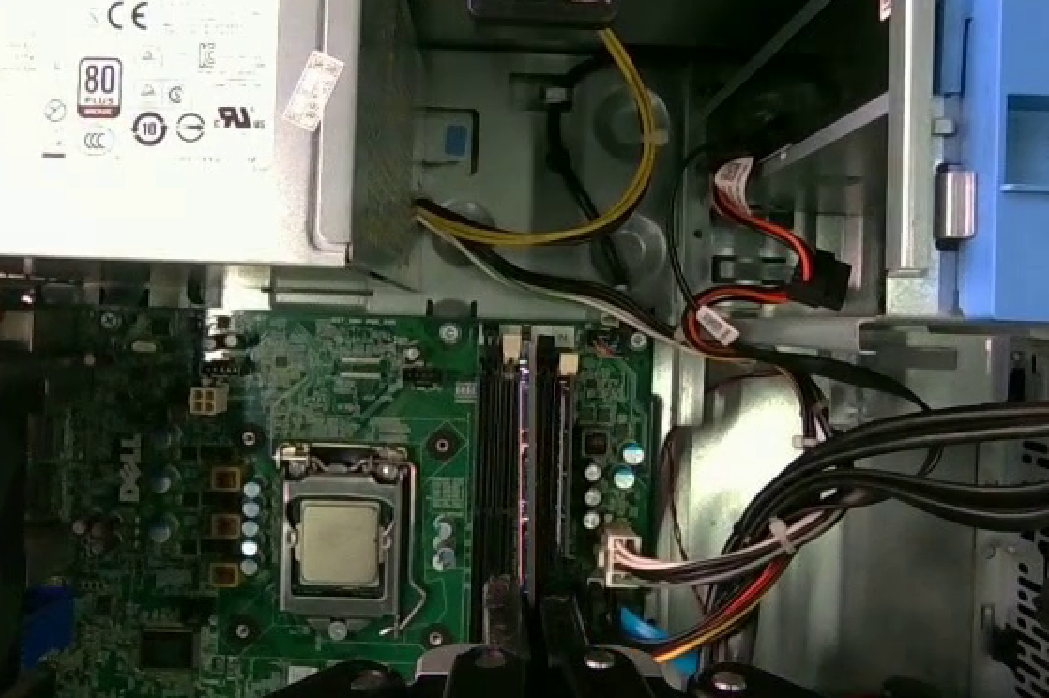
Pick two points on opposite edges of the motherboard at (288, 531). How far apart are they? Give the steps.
True size ~ 20.4 cm
Endpoints: (70, 531), (599, 531)
Size in pixels = 599 - 70 = 529 px
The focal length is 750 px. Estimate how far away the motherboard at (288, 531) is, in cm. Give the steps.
Depth = focal length * true size / size in pixels = 750 * 20.4 / 529 = 28.9 cm
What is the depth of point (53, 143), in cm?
14.7
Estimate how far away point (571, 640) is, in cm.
12.3
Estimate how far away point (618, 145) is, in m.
0.299
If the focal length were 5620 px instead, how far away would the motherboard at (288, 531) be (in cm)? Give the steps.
Depth = focal length * true size / size in pixels = 5620 * 20.4 / 529 = 216.7 cm
